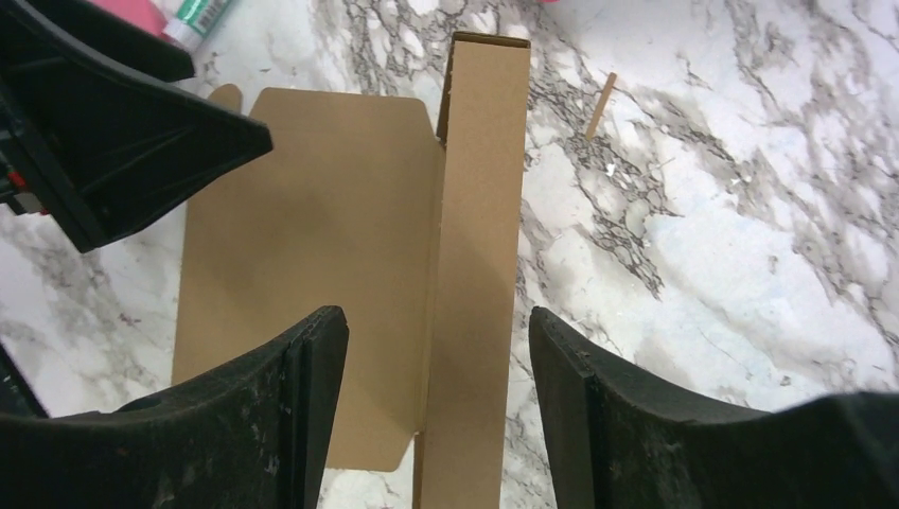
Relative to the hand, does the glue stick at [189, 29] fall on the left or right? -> It's left for the glue stick at [189, 29].
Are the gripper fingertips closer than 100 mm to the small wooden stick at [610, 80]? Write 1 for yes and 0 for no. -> 0
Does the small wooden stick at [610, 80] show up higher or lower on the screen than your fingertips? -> In the photo, the small wooden stick at [610, 80] appears higher than the fingertips.
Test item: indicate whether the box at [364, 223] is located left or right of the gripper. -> Left, no doubt.
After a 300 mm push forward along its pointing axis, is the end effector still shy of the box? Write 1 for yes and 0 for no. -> 0
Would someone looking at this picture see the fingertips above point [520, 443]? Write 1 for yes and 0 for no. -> 1.
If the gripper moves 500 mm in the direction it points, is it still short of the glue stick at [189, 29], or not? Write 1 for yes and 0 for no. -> 0
